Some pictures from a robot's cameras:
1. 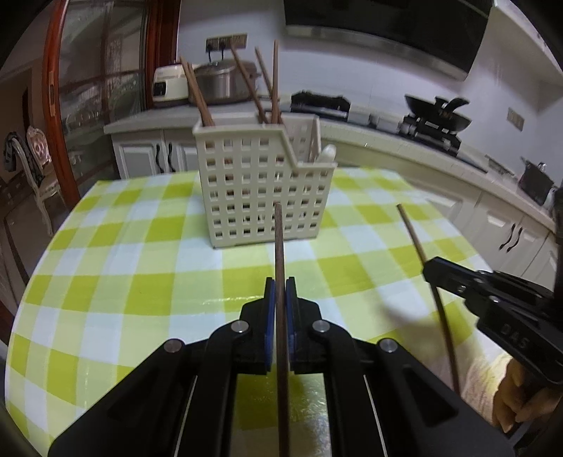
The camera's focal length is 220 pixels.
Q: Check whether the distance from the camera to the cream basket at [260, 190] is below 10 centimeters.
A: no
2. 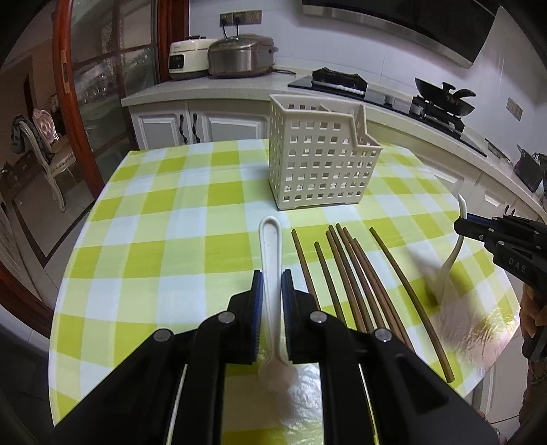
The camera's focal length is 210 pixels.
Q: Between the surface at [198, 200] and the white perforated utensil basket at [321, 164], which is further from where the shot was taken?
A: surface at [198, 200]
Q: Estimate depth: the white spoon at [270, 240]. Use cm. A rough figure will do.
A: 14
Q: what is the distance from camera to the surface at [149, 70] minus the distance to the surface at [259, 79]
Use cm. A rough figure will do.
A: 19
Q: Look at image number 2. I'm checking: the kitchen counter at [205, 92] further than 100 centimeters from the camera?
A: no
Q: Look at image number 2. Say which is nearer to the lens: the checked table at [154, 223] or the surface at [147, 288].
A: surface at [147, 288]
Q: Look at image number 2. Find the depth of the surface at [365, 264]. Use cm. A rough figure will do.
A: 24
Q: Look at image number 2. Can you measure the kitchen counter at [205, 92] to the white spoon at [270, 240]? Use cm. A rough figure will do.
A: 68
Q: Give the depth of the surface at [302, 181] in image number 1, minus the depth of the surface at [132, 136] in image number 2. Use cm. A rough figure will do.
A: -76
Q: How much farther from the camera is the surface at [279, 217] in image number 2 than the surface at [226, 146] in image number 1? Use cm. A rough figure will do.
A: 11
